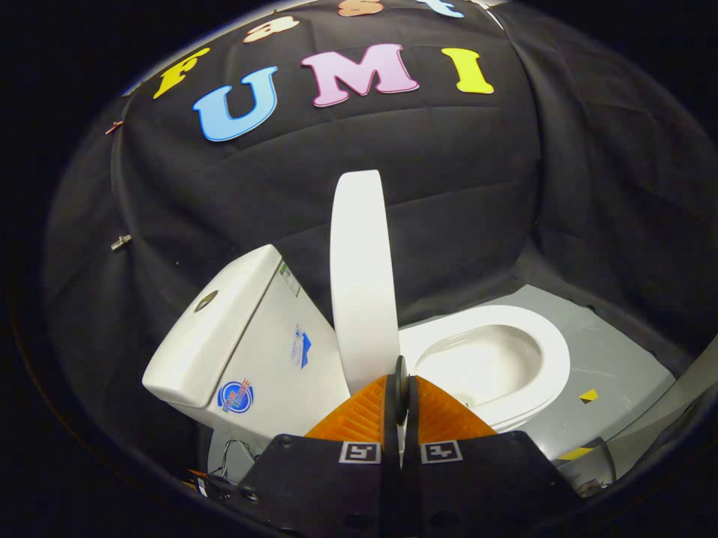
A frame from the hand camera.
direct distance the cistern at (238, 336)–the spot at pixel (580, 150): 125.5 centimeters.
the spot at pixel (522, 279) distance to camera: 110.7 centimeters.
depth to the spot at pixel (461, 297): 112.0 centimeters.
